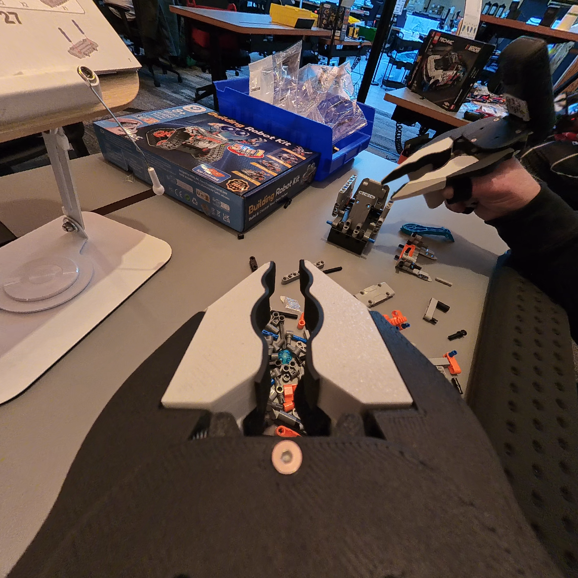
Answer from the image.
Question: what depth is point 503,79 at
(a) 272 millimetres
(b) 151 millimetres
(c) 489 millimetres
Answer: (a)

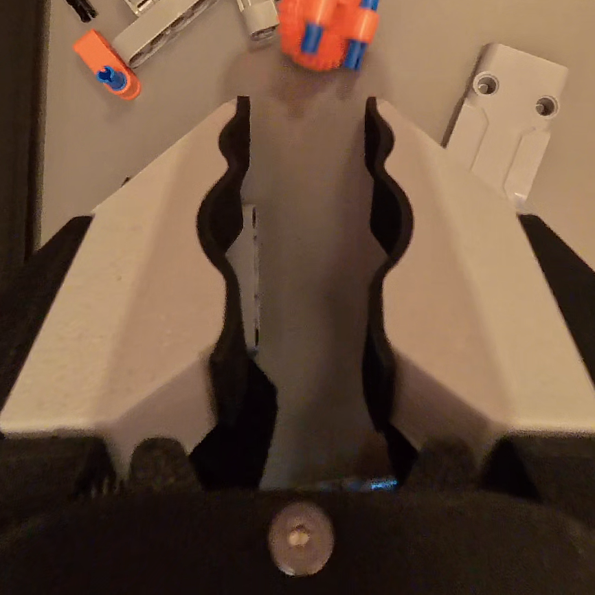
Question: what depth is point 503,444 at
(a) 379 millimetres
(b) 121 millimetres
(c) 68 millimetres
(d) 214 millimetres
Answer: (c)

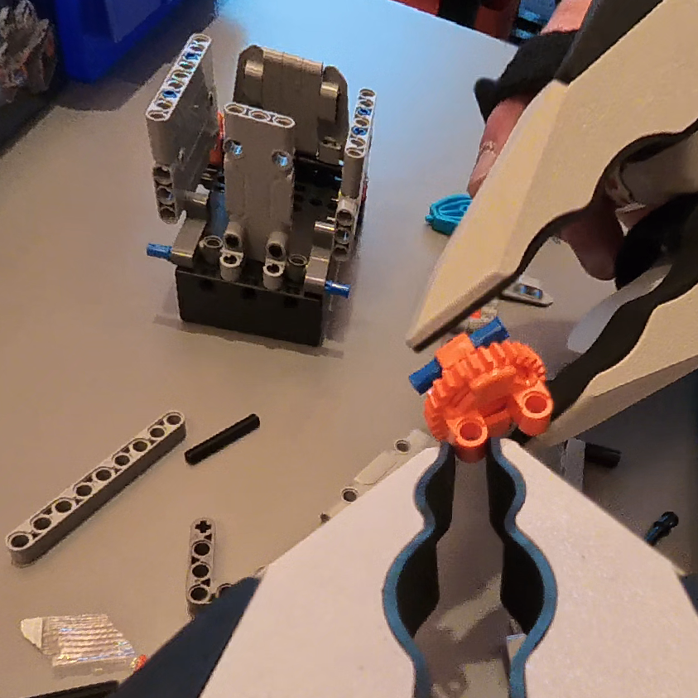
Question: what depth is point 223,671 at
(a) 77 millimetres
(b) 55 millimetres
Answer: (a)

